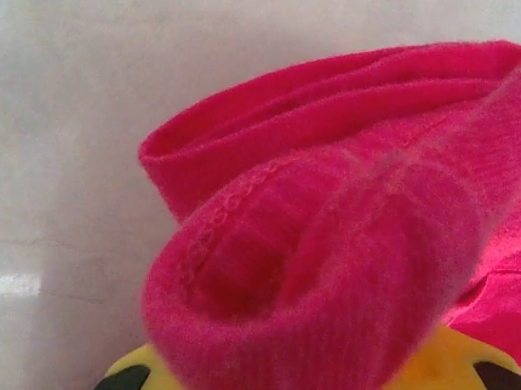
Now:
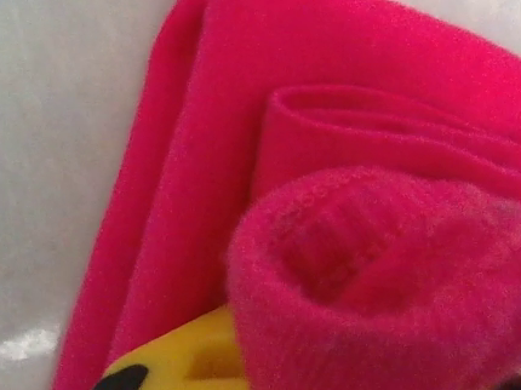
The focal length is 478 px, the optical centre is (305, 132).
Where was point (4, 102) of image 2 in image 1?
out of view
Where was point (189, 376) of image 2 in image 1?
on the gripper
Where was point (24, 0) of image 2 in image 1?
out of view
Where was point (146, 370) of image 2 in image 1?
on the gripper
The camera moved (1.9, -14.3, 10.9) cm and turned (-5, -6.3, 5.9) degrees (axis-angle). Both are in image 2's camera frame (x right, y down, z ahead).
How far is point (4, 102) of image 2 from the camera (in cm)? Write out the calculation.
Same point in image 1: out of view, so can't triangulate
Estimated depth ≈ 7.3 cm
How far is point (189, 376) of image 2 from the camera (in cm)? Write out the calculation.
Same point in image 1: it moves with the camera, so can't triangulate
Estimated depth ≈ 6.1 cm
